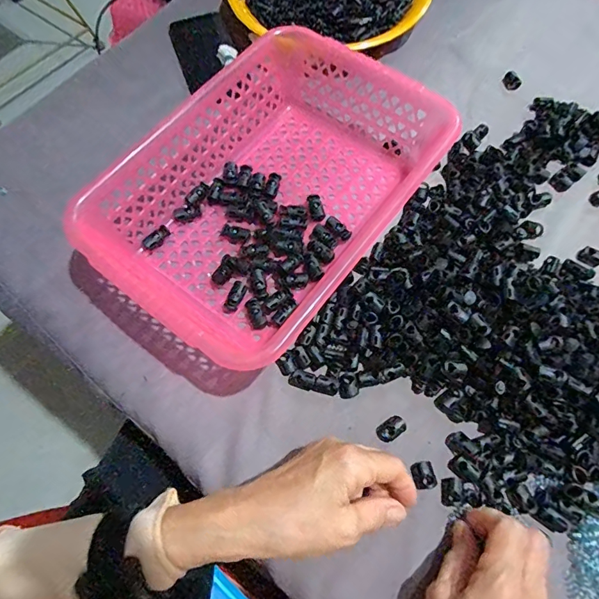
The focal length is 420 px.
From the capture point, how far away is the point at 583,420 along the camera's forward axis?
12.48 inches

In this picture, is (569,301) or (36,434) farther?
(36,434)

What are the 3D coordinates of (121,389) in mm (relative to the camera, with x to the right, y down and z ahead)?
(-152, 76, 356)

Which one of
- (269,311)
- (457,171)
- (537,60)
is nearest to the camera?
(269,311)

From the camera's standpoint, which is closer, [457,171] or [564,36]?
[457,171]

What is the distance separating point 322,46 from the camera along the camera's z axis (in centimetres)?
40.9

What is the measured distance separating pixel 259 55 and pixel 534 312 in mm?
345

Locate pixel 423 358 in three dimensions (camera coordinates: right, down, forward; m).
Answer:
(0.102, 0.048, 0.344)

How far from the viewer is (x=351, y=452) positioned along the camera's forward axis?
10.49 inches

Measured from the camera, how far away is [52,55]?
3.711 ft

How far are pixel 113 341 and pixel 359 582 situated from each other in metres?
0.278

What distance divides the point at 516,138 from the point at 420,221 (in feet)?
0.517

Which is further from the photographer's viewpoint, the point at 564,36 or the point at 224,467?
the point at 564,36

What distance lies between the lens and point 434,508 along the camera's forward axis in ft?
1.036

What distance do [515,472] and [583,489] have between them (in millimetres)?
46

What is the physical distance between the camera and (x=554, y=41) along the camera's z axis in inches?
20.12

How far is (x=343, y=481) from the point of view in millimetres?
258

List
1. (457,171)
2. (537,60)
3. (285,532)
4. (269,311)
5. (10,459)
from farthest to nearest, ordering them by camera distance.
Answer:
(10,459) > (537,60) > (457,171) > (269,311) > (285,532)

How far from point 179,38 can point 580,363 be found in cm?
56.3

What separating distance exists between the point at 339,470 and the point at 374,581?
0.366 ft

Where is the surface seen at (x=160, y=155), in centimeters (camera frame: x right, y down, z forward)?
(-12.5, -13.0, 37.7)

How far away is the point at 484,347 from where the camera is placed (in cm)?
33.3

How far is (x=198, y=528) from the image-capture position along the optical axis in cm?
24.3
